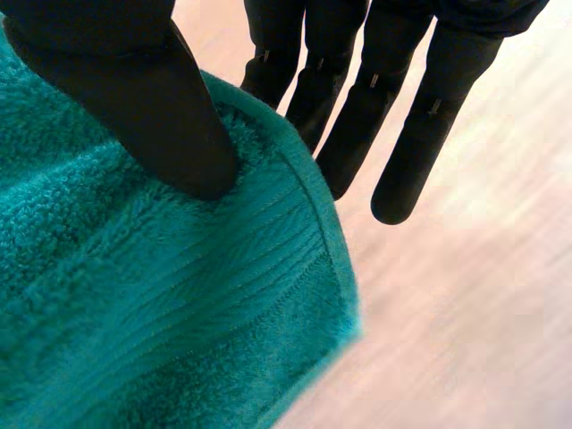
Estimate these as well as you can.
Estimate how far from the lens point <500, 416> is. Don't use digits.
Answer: Forty-five centimetres
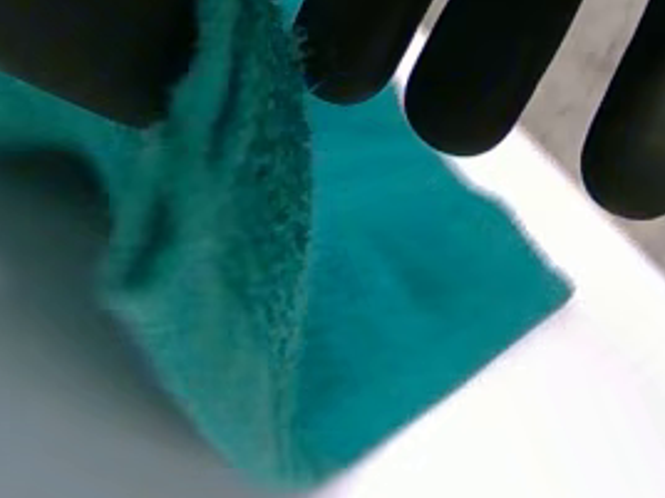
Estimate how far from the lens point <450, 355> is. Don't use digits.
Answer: Thirty-two centimetres
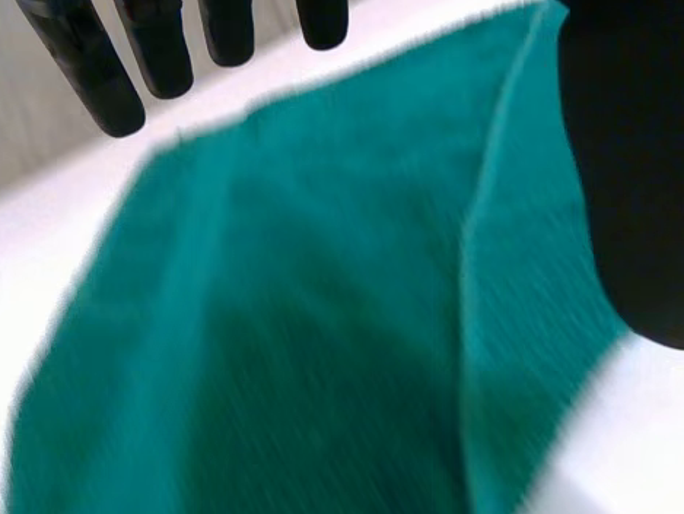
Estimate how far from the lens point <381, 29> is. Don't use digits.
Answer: Sixty-one centimetres
